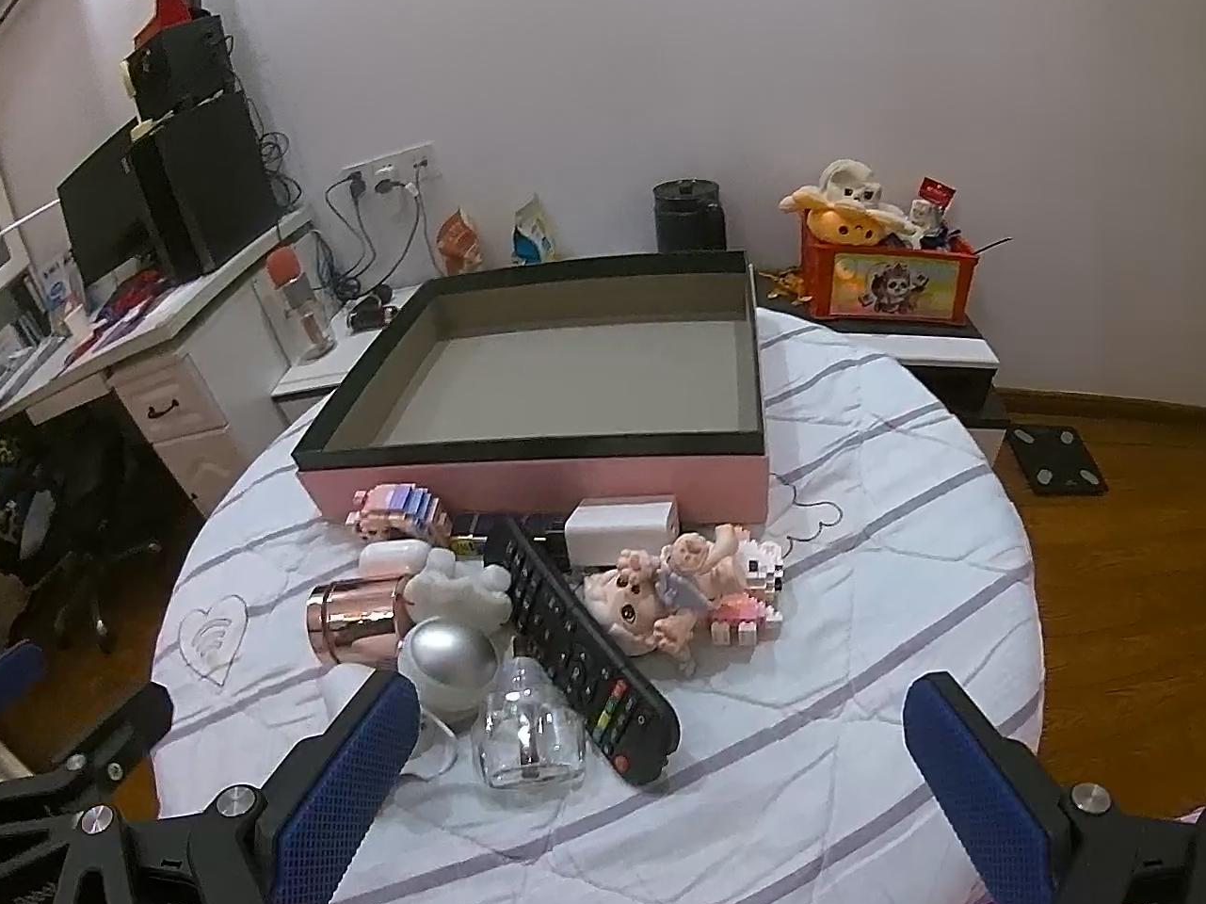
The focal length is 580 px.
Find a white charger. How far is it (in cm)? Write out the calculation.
Position in the image: (622, 524)
Endpoints: (566, 542), (679, 512)
Span in the image = sqrt((679 - 566)^2 + (542 - 512)^2) = 117 px
Real span ≈ 5.6 cm
Distance from the camera = focal length * real span / span in the image = 580 * 5.6 / 117 = 27.8 cm
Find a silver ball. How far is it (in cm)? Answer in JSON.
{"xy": [451, 665], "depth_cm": 23.5}
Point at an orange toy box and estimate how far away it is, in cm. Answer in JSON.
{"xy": [890, 277], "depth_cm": 96.1}
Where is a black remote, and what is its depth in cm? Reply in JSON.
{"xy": [579, 644], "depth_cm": 23.9}
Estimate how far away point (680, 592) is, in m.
0.242
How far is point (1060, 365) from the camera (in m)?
1.306
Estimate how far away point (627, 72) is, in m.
0.902
